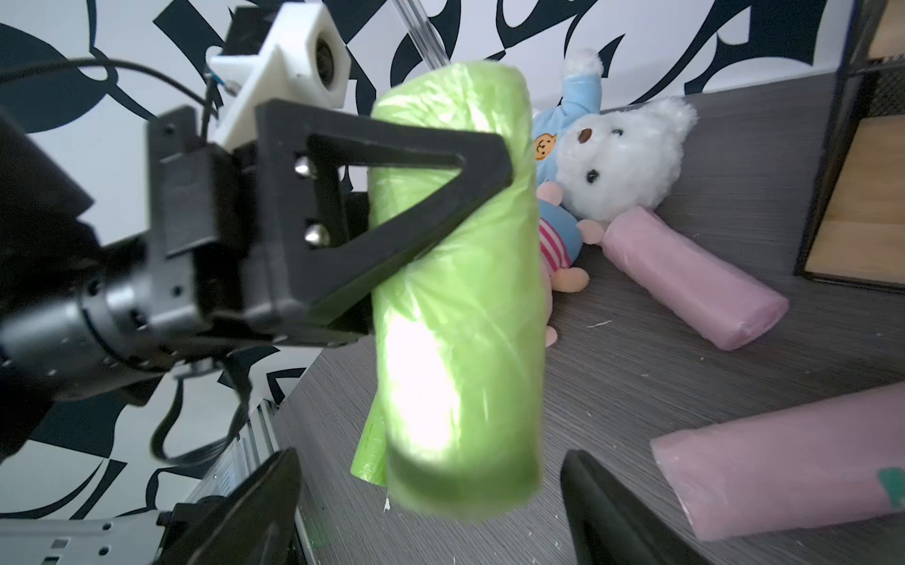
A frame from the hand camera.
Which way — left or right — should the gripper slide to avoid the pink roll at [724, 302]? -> left
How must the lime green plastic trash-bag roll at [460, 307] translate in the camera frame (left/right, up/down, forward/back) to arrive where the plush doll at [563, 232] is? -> 0.129 metres right, 0.059 metres up, 0.237 metres forward
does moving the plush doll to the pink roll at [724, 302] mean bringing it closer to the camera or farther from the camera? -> closer
